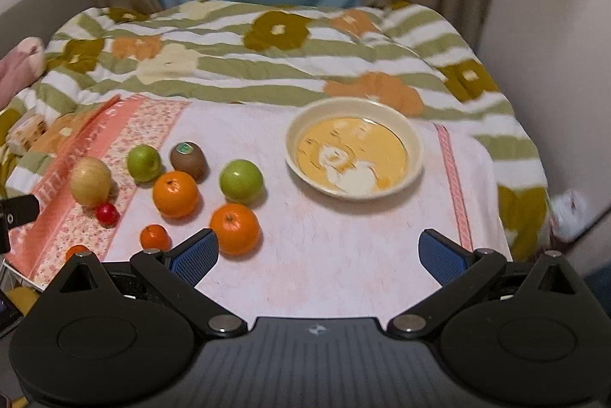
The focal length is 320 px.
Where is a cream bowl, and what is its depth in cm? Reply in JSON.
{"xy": [333, 108], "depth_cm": 50.4}
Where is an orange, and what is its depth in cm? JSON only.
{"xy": [235, 226], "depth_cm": 33.0}
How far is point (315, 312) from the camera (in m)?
0.299
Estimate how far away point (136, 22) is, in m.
1.237
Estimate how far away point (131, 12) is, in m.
1.350
